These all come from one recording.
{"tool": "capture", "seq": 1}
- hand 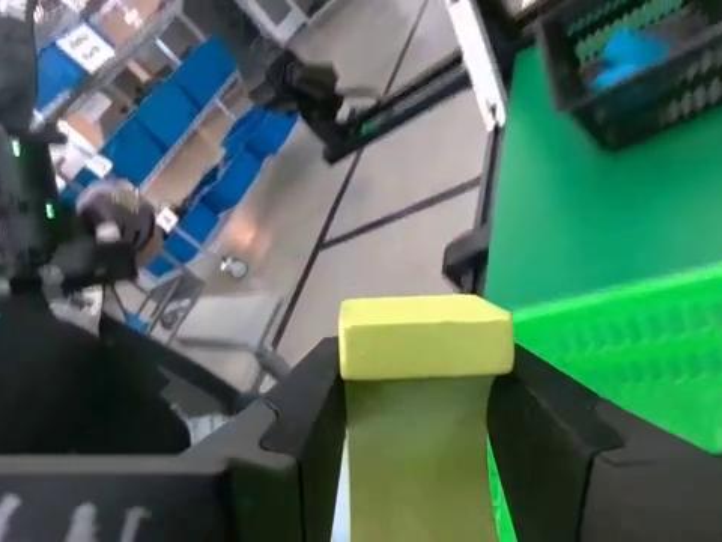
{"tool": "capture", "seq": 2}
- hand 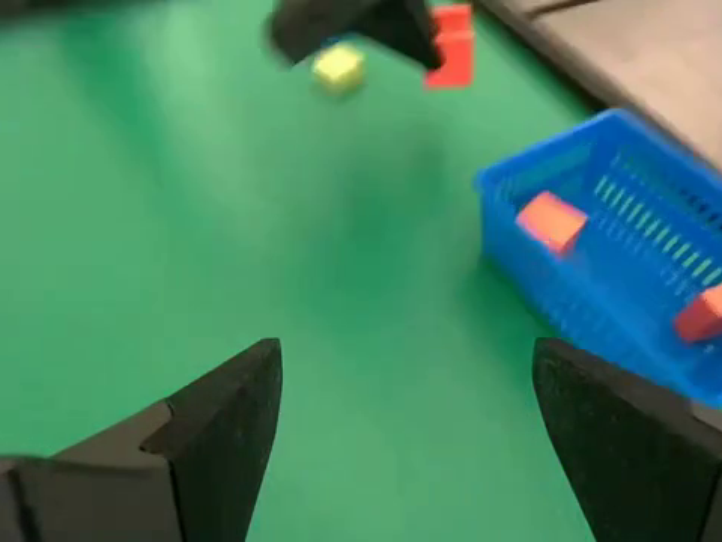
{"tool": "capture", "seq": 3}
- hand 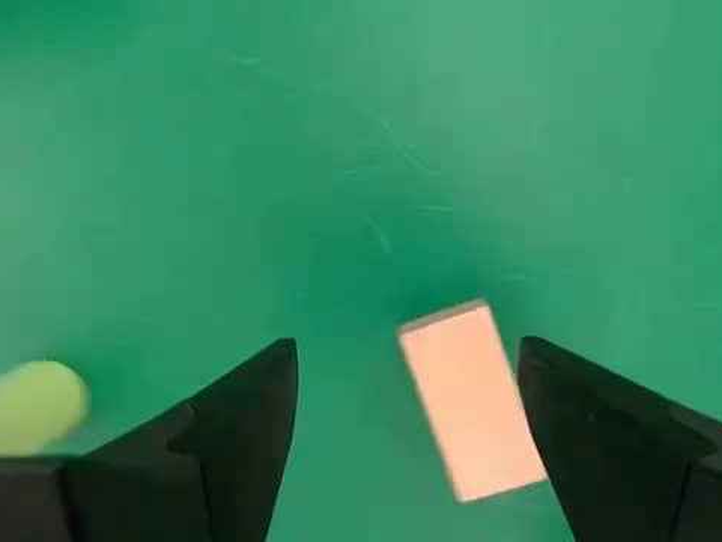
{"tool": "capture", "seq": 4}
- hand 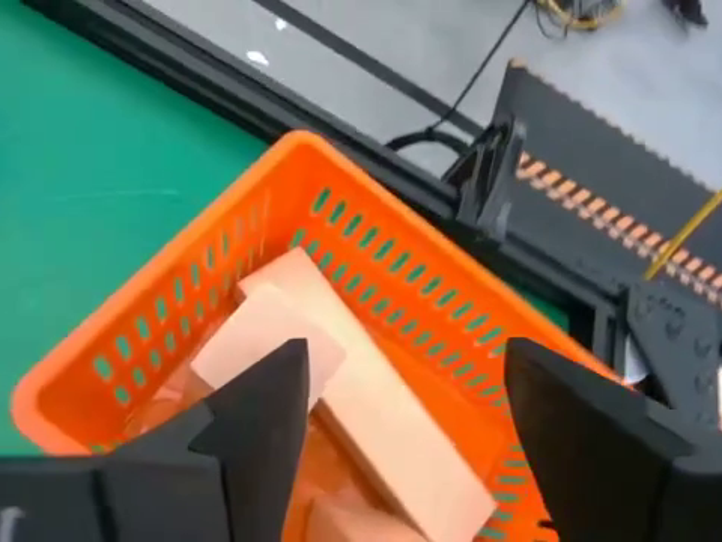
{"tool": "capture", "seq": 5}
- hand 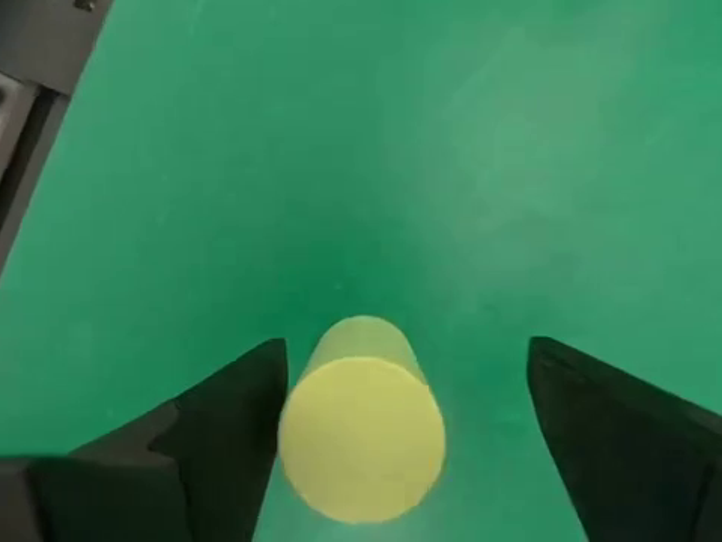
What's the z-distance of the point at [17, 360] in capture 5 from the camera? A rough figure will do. 6 inches
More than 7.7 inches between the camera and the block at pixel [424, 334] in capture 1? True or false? false
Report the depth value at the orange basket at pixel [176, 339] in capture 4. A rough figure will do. 6 inches
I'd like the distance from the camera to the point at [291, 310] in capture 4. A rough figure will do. 5 inches
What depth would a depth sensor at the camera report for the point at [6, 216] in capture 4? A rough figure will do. 7 inches
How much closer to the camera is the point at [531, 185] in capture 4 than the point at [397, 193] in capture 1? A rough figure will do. 27 inches
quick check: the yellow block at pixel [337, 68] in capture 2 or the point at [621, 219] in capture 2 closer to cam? the point at [621, 219] in capture 2
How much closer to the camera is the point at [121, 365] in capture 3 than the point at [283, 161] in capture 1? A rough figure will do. 147 inches
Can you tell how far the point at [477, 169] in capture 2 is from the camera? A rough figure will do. 14 inches
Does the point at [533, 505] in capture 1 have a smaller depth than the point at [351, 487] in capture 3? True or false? true
